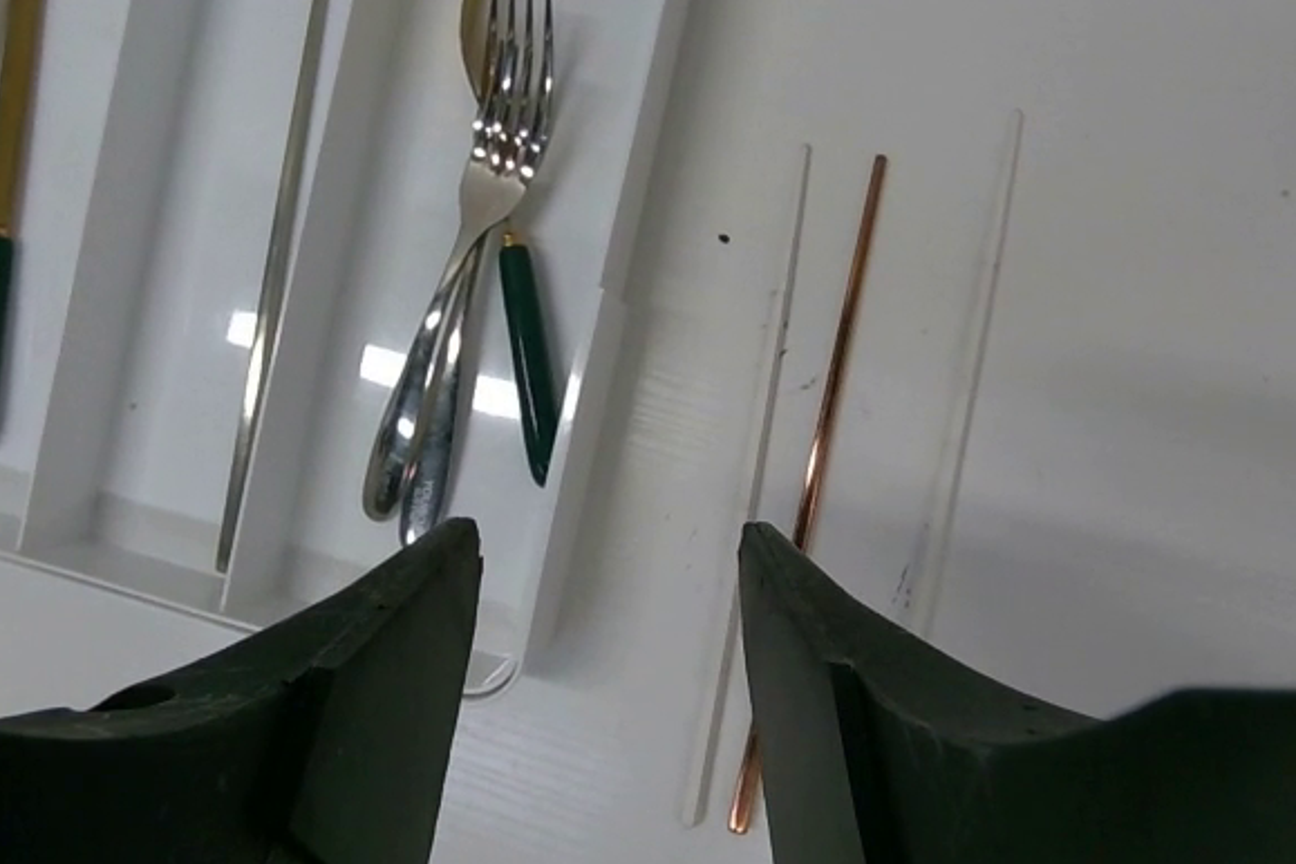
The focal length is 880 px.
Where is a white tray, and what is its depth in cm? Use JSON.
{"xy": [95, 484], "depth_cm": 32.6}
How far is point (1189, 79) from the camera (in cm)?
27.1
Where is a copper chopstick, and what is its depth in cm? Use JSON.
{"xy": [831, 390], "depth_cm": 29.0}
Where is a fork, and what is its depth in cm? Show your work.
Location: (408, 462)
Endpoints: (401, 521), (534, 10)
Apparent size = √((534 - 401)² + (521 - 10)²) = 528 px
Real size ≈ 18.2 cm
Distance = focal length × real size / apparent size = 880 × 18.2 / 528 = 30.3 cm
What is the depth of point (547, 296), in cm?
30.0
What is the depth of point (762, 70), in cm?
29.3
